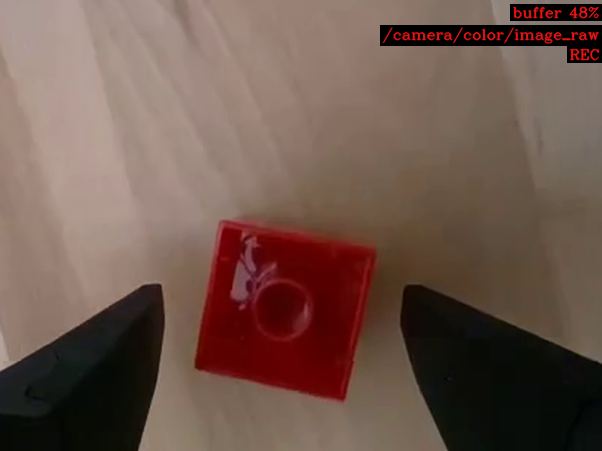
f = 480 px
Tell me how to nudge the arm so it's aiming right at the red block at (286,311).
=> right: 0.0 centimetres, up: 0.6 centimetres
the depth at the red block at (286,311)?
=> 9.9 centimetres
